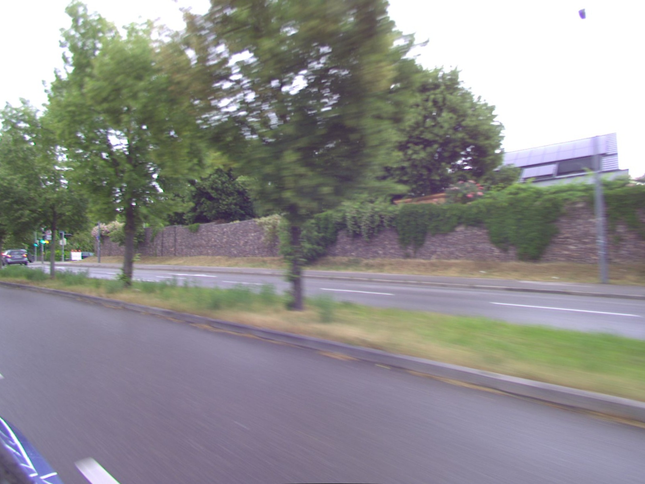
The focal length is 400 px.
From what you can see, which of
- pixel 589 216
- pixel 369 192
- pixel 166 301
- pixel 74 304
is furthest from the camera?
pixel 589 216

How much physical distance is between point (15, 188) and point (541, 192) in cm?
2251

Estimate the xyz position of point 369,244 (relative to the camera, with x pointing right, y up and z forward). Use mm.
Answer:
(2839, -131, 24306)

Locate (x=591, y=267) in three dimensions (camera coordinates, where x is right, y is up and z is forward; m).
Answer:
(11.09, -1.01, 16.20)

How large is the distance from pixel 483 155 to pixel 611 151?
15069mm

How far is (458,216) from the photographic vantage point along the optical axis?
20.4m

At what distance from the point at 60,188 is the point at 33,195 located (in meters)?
1.10

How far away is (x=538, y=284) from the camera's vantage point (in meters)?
13.9

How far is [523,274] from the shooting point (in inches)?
680

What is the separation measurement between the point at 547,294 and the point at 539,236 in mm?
6655

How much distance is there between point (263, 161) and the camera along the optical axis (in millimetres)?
7146

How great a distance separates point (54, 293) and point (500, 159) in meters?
23.2

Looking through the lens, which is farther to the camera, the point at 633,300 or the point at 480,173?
the point at 480,173

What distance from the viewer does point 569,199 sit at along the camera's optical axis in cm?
1716

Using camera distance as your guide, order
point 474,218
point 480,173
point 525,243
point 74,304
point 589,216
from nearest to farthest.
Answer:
point 74,304 < point 589,216 < point 525,243 < point 474,218 < point 480,173

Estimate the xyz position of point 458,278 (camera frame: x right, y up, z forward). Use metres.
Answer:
(5.89, -1.54, 17.23)

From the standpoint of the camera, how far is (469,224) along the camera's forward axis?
20.2 meters

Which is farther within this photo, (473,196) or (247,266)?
(247,266)

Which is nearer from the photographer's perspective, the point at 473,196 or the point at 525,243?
the point at 525,243

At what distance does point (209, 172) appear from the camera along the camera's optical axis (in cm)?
1345

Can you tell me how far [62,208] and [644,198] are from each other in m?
23.8

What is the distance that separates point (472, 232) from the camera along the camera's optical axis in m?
20.1

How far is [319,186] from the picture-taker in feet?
22.6
